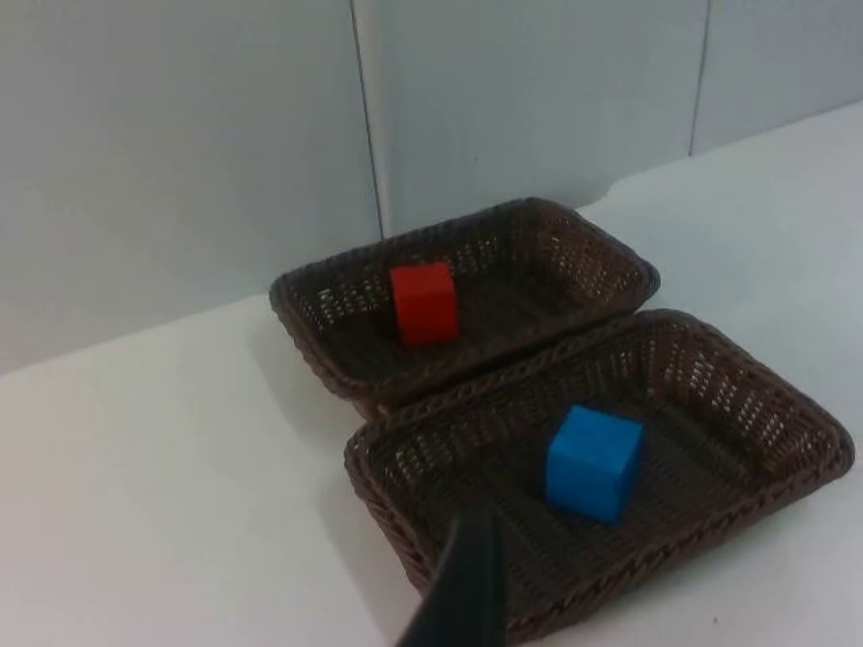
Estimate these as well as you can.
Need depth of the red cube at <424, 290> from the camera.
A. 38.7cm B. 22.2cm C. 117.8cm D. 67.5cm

D

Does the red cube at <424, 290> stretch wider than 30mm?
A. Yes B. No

A

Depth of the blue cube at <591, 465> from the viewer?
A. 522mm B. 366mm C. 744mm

A

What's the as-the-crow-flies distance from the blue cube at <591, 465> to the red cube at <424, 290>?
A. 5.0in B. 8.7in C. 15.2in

B

